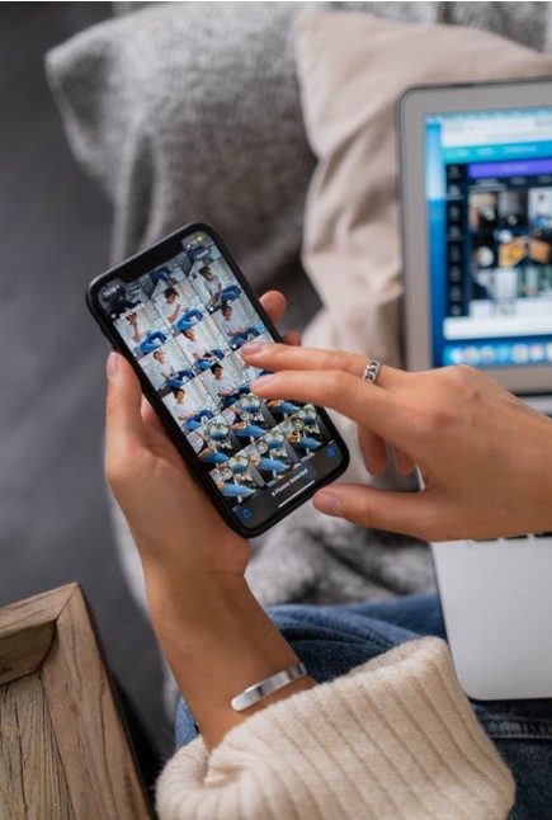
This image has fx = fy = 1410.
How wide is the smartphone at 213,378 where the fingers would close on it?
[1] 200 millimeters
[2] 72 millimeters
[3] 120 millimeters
2
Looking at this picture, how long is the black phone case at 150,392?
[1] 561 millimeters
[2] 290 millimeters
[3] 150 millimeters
3
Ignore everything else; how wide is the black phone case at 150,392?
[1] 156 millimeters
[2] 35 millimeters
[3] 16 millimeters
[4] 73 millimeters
4
